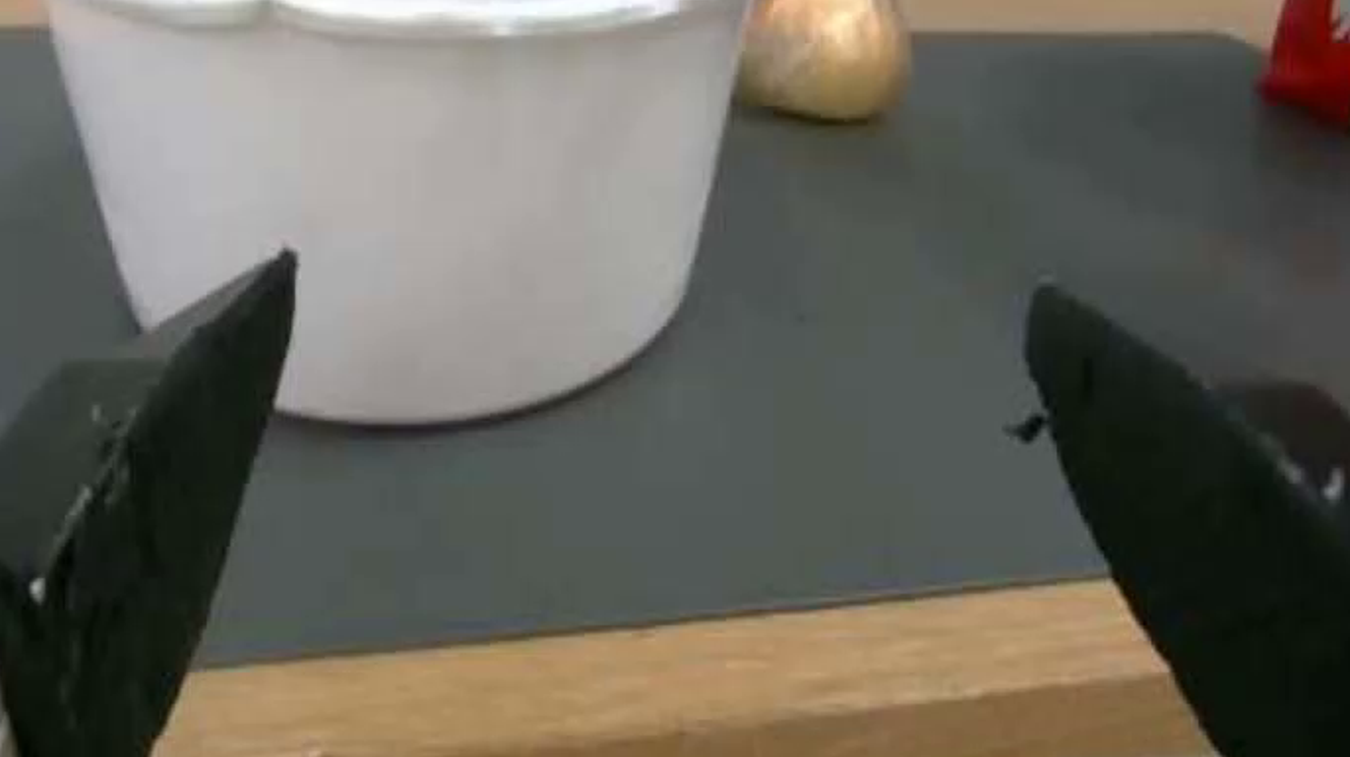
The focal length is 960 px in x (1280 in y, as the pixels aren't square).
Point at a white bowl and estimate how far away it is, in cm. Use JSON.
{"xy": [400, 103], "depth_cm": 21.4}
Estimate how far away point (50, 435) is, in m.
0.09
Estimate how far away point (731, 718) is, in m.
0.21
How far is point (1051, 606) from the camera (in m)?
0.23
